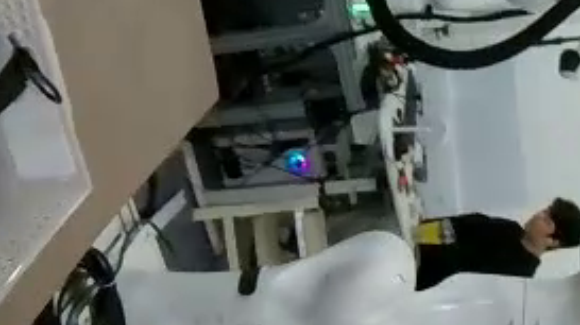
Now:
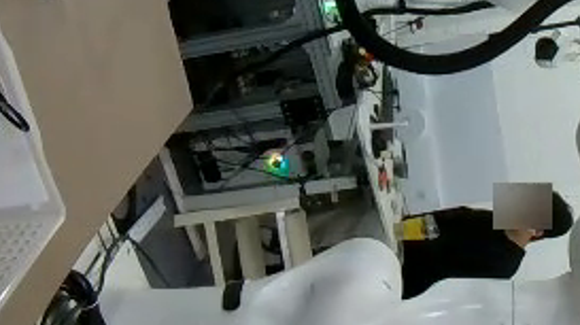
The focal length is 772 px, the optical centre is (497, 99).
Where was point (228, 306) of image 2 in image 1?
[243, 291]
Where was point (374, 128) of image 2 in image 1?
[397, 131]
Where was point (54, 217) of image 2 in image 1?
[80, 190]
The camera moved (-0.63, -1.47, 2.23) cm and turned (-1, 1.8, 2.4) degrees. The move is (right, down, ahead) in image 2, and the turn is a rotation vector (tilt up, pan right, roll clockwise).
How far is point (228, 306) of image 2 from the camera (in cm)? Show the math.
Match in image 1: (243, 291)
Lens distortion: too large to triangulate
Depth ≈ 87.5 cm
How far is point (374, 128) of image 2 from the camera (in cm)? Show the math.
Match in image 1: (397, 131)
Lens distortion: small
With the camera's turn undone = (397, 131) rotated by (1, -1.8, -2.4) degrees = (373, 122)
Shift in y = 122 - 128 = -6 px, too small to triangulate
Depth ≈ 261.4 cm
